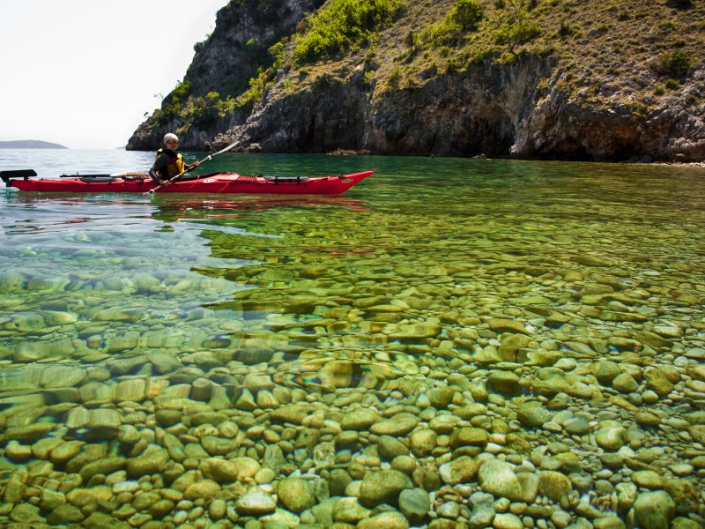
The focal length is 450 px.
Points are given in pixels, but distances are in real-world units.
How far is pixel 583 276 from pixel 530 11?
54689 millimetres

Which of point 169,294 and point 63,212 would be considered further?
point 63,212

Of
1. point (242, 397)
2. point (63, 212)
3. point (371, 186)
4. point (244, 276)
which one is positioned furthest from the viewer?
point (371, 186)

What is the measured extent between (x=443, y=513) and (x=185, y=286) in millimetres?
4266

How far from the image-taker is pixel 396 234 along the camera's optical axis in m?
8.92

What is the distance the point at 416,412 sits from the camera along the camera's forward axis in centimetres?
317

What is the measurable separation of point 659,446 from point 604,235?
6.91m

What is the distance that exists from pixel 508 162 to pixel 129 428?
38331mm

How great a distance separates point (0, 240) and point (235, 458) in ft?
27.4

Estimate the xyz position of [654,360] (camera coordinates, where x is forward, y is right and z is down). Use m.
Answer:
(3.85, 2.55, 0.81)

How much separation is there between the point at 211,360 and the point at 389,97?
57328mm

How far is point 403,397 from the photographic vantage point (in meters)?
3.35

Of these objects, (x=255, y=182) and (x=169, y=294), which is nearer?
(x=169, y=294)

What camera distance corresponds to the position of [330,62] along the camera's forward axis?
74842 mm

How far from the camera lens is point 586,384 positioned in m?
3.49

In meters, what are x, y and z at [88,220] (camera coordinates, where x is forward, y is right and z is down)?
(10.73, -6.31, -1.04)

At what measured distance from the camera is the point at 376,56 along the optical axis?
66.3 meters

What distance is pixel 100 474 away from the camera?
2558 millimetres

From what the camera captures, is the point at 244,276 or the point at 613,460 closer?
the point at 613,460

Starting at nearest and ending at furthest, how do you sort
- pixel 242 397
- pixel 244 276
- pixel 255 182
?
pixel 242 397 < pixel 244 276 < pixel 255 182

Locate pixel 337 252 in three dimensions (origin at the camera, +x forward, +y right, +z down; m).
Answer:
(7.46, -0.26, -0.20)

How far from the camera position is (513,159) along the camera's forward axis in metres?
43.6

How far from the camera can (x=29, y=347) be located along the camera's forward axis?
3995mm
